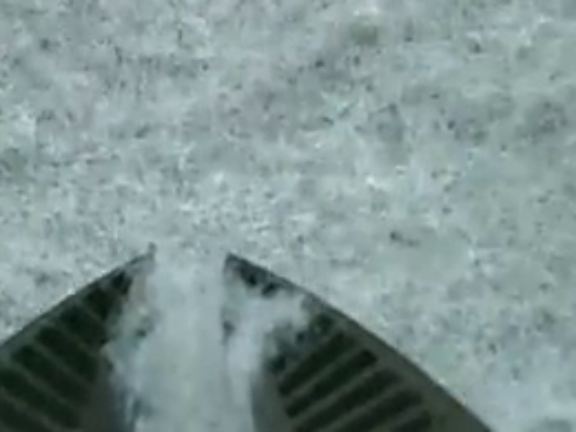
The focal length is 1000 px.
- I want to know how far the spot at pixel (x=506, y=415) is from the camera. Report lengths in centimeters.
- 13.6 cm
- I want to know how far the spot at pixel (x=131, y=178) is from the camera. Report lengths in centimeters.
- 14.0 cm
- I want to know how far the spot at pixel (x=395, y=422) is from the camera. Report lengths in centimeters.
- 10.2 cm
